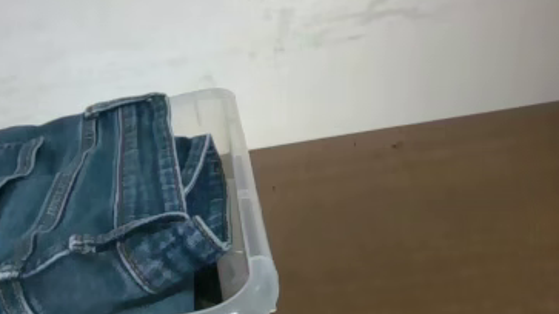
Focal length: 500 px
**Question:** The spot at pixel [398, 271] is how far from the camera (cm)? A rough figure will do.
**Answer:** The camera is 39 centimeters from the spot at pixel [398, 271].

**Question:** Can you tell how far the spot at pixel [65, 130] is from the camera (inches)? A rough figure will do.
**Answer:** About 14 inches from the camera.

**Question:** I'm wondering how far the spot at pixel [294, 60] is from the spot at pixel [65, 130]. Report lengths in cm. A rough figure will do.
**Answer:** approx 31 centimeters

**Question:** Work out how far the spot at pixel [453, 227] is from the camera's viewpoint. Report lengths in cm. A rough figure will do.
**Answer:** Its depth is about 43 centimeters.

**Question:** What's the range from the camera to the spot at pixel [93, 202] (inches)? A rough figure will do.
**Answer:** About 11 inches.

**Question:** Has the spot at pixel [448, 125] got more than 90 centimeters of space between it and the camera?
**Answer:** No.

